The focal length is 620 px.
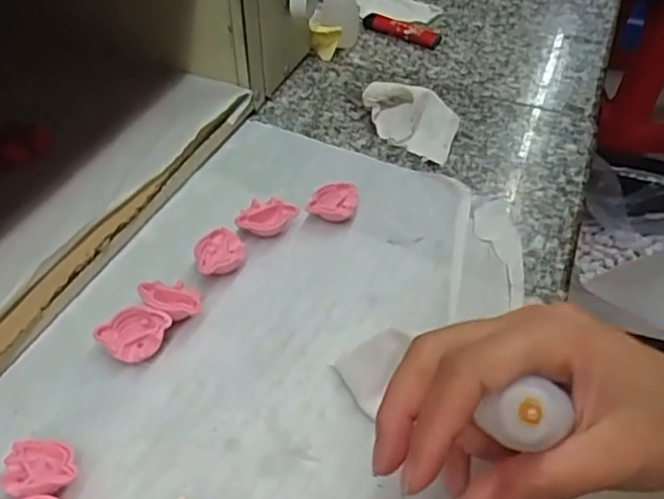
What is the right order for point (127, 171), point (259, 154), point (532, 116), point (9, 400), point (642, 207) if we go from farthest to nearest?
point (642, 207) → point (532, 116) → point (259, 154) → point (127, 171) → point (9, 400)

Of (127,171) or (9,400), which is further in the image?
(127,171)

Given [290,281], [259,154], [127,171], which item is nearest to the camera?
[290,281]

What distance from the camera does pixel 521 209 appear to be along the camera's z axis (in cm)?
41.2

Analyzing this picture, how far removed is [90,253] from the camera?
347 mm

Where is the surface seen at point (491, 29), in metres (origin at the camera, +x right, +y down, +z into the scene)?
(0.155, -0.214, 0.606)

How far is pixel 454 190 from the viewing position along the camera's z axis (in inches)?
16.39

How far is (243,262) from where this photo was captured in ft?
1.186

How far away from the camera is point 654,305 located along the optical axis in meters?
1.234

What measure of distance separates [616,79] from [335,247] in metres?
1.573

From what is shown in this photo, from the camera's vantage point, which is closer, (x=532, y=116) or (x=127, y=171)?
(x=127, y=171)

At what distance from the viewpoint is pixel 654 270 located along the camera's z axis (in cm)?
127.7

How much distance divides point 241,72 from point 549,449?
0.356m

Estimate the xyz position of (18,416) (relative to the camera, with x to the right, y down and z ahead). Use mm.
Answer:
(-148, 79, 294)

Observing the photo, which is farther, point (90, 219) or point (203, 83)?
point (203, 83)

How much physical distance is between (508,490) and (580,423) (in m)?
0.032

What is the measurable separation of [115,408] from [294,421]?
87 millimetres

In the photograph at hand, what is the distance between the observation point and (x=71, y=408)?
296 mm

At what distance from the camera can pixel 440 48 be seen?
0.577 m

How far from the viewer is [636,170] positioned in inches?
61.95

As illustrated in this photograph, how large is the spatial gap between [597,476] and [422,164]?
0.936 ft

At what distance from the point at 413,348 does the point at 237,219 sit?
0.187 meters

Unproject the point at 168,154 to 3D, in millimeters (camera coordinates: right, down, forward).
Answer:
(-105, -61, 399)
